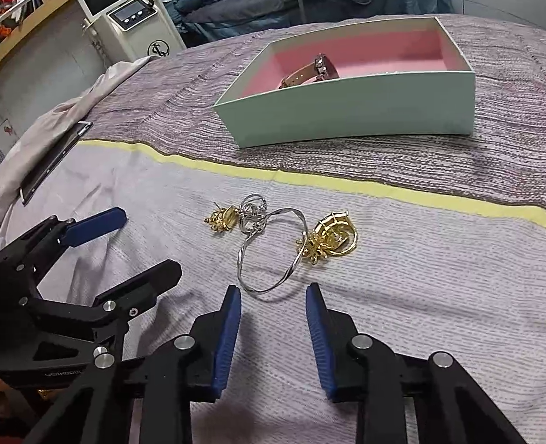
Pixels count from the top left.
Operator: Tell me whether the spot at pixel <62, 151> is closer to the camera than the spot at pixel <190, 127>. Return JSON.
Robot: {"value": false}
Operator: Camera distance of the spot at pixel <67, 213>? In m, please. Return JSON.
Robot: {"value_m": 0.277}
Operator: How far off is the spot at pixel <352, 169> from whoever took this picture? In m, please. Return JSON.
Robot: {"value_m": 0.169}
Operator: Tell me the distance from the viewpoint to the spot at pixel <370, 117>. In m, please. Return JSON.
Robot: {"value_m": 0.168}
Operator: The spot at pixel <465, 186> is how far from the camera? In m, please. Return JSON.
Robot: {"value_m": 0.126}
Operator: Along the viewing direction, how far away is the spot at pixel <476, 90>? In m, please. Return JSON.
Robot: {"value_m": 0.165}
